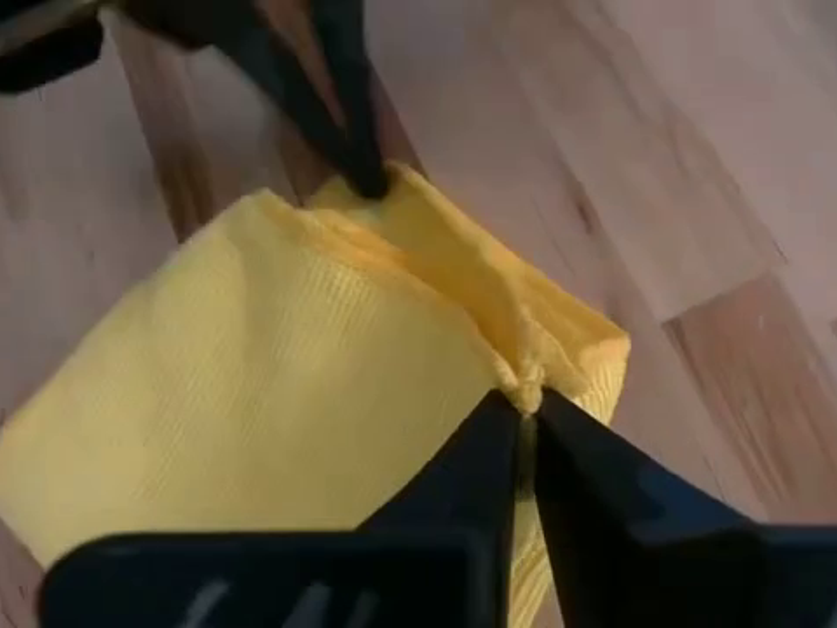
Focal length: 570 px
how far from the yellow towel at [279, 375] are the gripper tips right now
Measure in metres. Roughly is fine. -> 0.08 metres
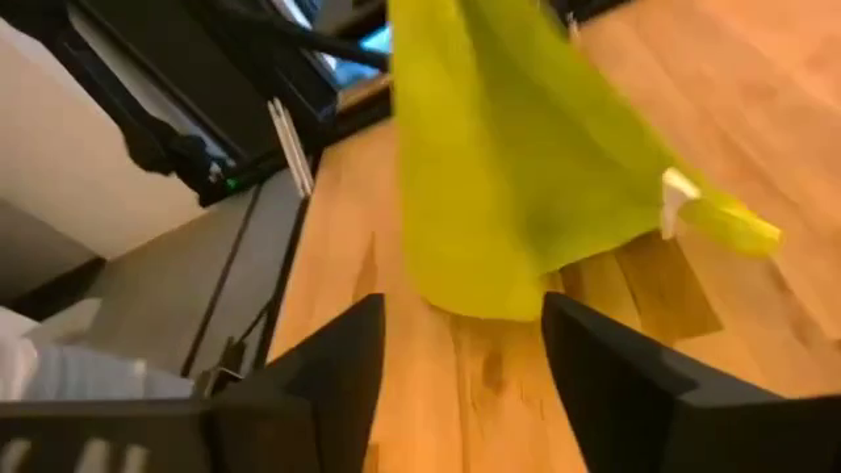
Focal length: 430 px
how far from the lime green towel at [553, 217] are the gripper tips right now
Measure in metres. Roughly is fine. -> 0.21 metres
